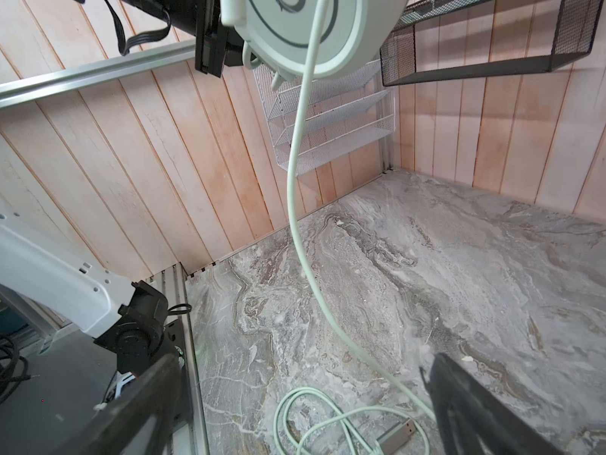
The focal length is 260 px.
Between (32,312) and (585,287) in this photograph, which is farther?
(32,312)

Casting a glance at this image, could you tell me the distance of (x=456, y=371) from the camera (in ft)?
0.280

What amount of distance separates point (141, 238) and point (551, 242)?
0.863 m

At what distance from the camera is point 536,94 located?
492mm

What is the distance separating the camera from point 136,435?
69 millimetres

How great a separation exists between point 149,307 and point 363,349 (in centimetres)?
31.6

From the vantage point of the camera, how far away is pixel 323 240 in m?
0.618

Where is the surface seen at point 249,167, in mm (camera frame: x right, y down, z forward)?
(-151, -155, 703)

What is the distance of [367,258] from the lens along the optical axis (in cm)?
52.7

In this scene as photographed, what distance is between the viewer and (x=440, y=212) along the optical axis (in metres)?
0.592

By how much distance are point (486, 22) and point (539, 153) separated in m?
0.275

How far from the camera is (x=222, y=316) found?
1.643 ft

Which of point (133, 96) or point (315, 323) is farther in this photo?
point (133, 96)

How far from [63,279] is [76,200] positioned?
0.359 metres

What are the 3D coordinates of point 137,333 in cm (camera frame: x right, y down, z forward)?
(-22.4, 13.3, 34.6)

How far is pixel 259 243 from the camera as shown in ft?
2.218

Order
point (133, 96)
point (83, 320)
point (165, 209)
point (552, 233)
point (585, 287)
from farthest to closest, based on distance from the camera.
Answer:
point (165, 209) > point (133, 96) > point (552, 233) > point (585, 287) > point (83, 320)

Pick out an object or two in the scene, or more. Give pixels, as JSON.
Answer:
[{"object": "cord", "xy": [291, 198]}]
